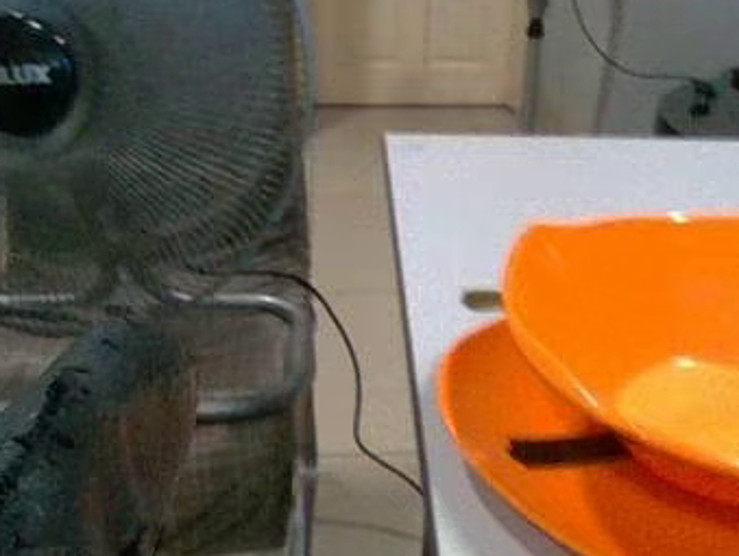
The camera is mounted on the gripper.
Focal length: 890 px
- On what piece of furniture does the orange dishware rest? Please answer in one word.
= Table
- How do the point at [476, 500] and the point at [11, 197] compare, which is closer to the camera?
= point at [476, 500]
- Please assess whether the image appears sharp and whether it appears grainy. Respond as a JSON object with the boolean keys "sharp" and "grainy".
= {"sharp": false, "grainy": true}
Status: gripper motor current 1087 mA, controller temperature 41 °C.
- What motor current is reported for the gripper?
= 1087 mA
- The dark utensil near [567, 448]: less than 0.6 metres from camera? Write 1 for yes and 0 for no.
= 1
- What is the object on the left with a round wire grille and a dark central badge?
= An electric fan
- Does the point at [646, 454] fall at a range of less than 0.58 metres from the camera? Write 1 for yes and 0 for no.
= 1
